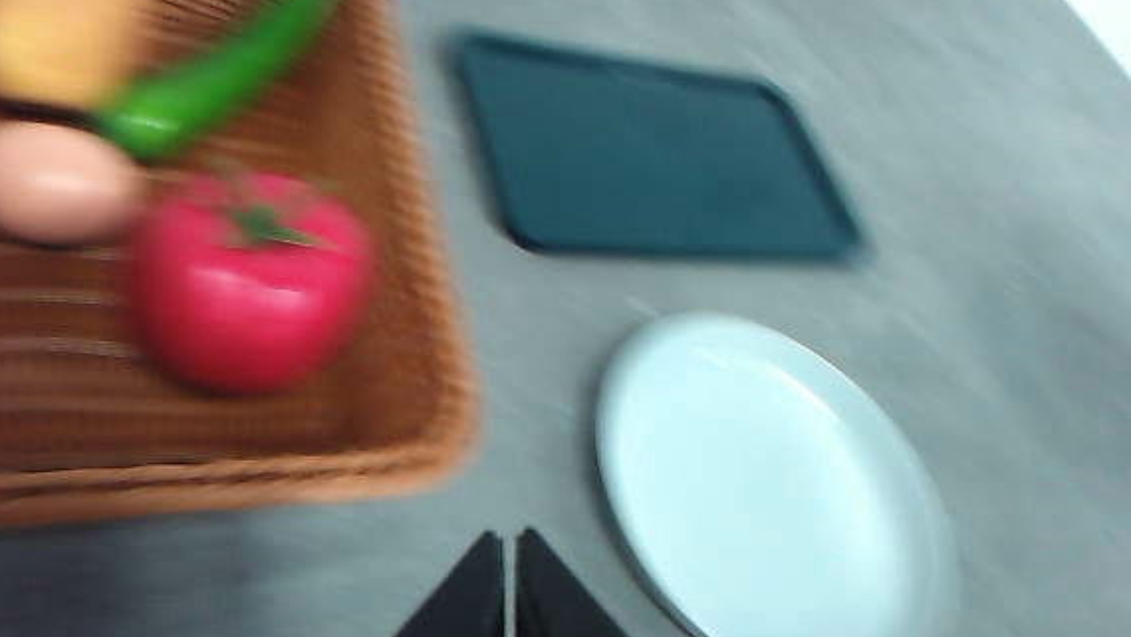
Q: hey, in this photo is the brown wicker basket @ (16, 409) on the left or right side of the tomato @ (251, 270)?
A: left
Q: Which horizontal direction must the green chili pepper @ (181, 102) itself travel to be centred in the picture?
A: right
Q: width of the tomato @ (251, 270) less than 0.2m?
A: yes
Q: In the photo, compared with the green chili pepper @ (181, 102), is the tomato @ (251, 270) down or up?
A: down
